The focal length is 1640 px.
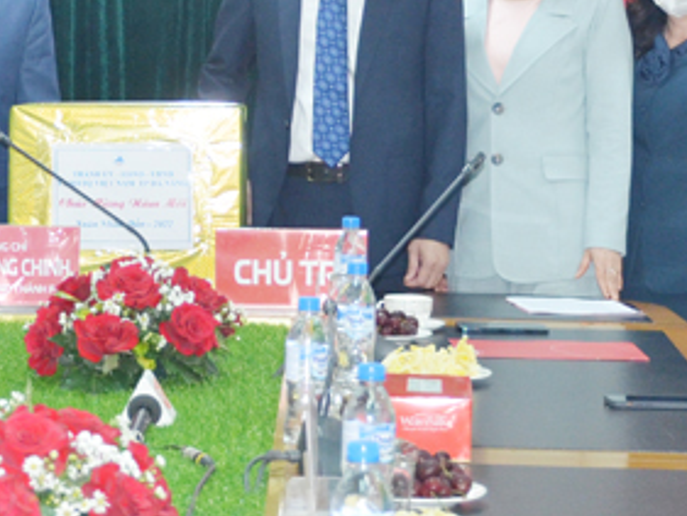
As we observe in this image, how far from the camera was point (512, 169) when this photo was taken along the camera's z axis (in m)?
3.62

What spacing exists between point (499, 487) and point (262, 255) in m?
1.26

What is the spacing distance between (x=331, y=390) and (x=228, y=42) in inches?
75.1

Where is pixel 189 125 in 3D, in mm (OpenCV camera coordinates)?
(-316, -271, 3354)

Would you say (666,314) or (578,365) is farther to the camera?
(666,314)

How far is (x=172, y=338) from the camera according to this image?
8.12 feet

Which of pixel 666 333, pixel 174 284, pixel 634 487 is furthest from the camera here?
pixel 666 333

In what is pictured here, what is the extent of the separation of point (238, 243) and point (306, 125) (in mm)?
630

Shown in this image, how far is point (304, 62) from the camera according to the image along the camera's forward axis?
12.1 feet

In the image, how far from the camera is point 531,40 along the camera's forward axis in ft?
11.8

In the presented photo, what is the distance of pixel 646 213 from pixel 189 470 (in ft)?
6.33

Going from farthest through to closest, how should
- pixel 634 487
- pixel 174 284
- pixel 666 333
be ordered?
pixel 666 333, pixel 174 284, pixel 634 487

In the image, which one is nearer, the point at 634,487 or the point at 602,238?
the point at 634,487

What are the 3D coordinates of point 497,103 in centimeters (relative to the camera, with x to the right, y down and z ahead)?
(34, -34, 365)

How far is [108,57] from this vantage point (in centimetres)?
571

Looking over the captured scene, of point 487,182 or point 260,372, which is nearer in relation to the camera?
point 260,372

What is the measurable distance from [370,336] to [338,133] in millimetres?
1312

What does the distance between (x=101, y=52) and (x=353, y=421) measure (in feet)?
14.1

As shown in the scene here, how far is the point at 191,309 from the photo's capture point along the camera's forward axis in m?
2.48

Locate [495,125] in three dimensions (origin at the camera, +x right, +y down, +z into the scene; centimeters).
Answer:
(33, -29, 364)

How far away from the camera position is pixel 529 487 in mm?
1961

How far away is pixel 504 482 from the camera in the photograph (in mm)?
1982

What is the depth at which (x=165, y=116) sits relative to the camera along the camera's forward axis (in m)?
3.35
